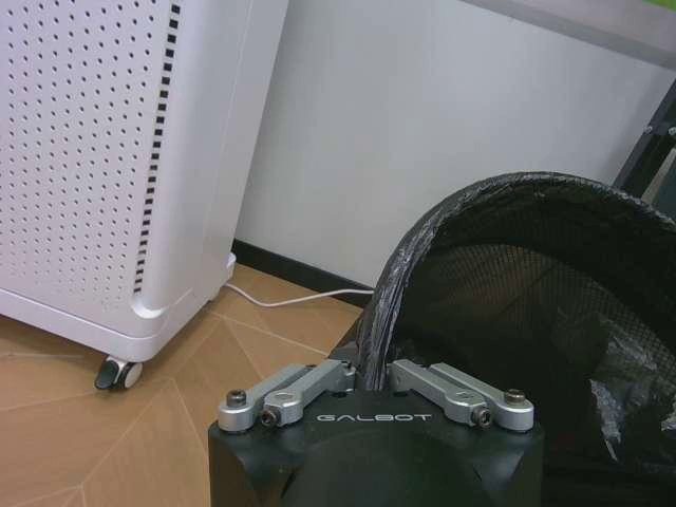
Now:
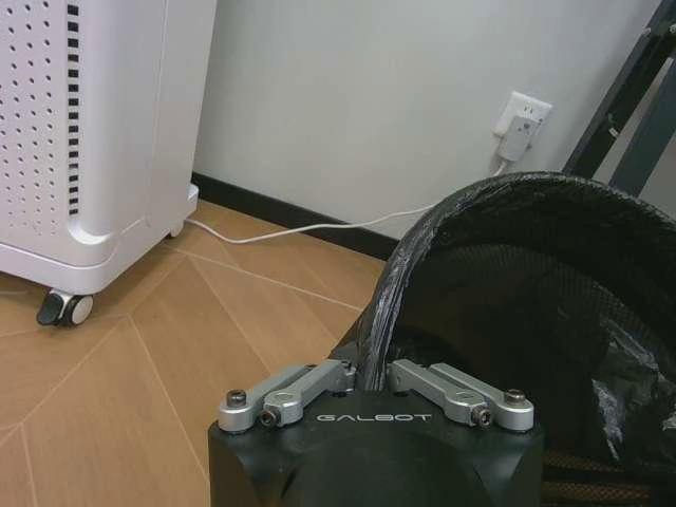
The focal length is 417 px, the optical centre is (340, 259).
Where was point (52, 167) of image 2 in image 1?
[124, 253]
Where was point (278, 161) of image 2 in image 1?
[308, 229]
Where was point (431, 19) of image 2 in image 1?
[452, 110]
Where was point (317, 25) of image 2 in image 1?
[349, 113]
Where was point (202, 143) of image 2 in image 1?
[239, 211]
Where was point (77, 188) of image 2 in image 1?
[142, 270]
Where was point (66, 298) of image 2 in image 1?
[121, 365]
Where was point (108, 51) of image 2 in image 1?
[181, 160]
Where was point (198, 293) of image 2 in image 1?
[233, 357]
